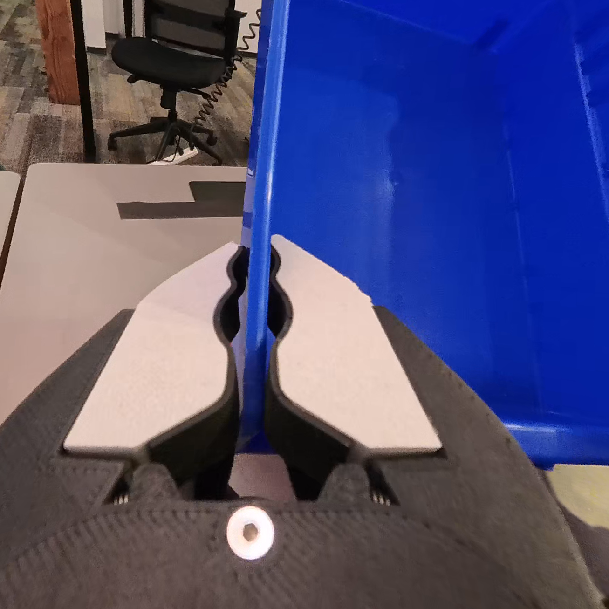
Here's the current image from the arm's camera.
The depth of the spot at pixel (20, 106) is 203.3cm.
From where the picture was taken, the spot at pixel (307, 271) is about 10.7cm away.
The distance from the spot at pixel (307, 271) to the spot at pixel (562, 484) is 46.8cm.
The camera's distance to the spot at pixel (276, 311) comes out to 10.2cm.
